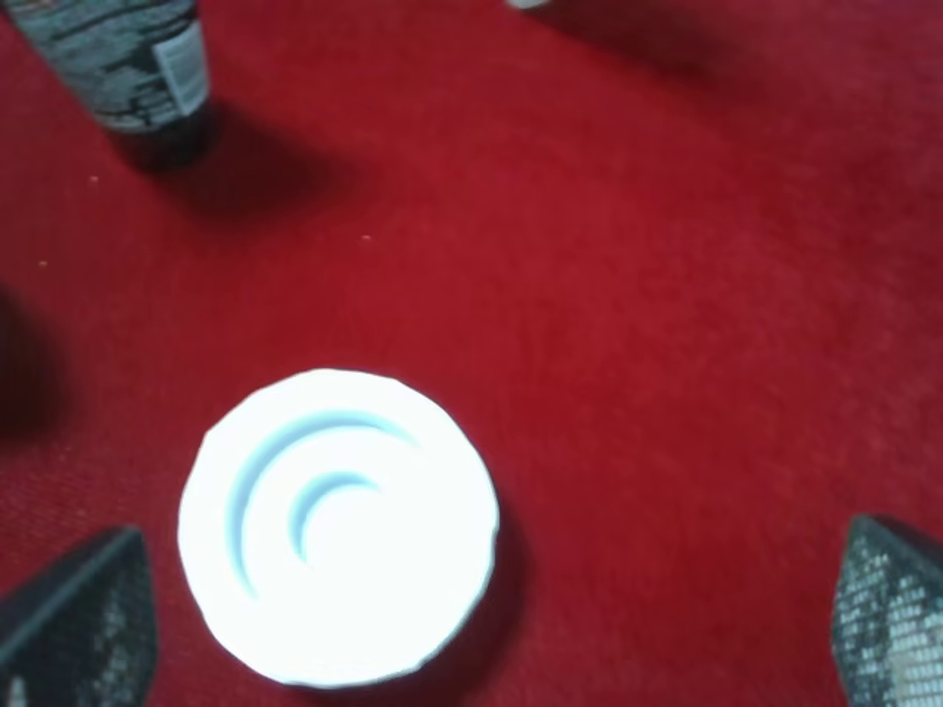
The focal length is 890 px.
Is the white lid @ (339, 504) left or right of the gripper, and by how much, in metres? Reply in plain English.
Lining my fingers up with the white lid @ (339, 504) takes a sideways move of 0.045m to the left.

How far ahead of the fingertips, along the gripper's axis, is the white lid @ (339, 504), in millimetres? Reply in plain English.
Ignoring sideways offset, the white lid @ (339, 504) is ahead of the fingertips along the gripper's axis by 173mm.

